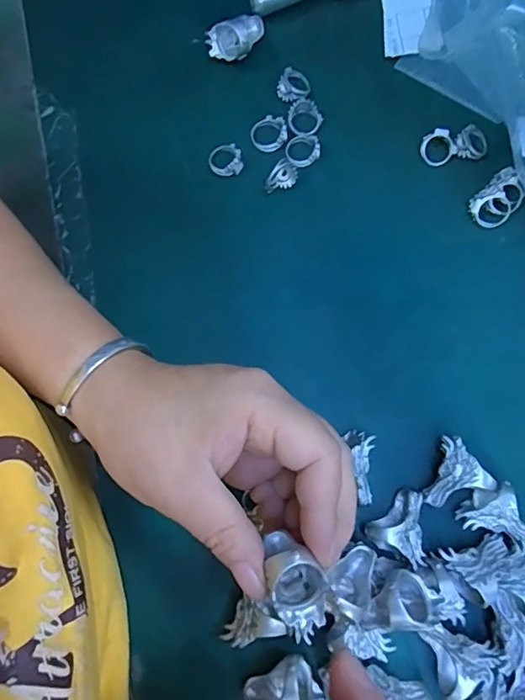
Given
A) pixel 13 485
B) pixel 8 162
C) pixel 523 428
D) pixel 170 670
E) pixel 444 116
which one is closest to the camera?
pixel 13 485

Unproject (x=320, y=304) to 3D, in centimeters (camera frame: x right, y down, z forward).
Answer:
(3.6, -2.8, 31.1)

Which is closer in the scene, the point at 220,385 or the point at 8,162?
the point at 220,385

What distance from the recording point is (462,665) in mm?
252

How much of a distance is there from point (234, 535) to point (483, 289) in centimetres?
22.1

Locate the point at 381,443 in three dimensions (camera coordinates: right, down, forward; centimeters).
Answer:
(6.9, 5.4, 29.2)

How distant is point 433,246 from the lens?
1.045 ft

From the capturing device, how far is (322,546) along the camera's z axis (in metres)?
0.19

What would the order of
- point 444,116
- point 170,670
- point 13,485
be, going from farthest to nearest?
point 444,116 → point 170,670 → point 13,485

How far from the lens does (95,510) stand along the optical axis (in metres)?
0.28

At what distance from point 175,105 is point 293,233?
0.12 meters

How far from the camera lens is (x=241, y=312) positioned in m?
0.31

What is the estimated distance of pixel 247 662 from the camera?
0.26m

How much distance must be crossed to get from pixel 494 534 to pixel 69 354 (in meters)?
0.24

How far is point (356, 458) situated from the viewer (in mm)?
273

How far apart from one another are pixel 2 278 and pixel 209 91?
20.3cm

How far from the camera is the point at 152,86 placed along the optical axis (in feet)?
1.14

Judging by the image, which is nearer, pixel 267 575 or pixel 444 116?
pixel 267 575

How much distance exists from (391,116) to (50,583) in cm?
32.9

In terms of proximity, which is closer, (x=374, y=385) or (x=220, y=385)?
(x=220, y=385)

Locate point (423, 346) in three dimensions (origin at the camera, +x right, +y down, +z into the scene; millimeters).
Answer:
(98, -2, 305)

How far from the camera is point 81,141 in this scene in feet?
1.10

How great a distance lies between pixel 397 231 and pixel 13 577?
27.3cm
